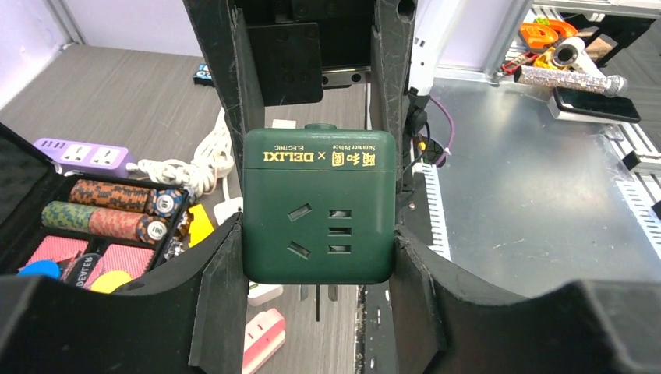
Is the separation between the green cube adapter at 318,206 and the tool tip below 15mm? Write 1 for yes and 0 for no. 0
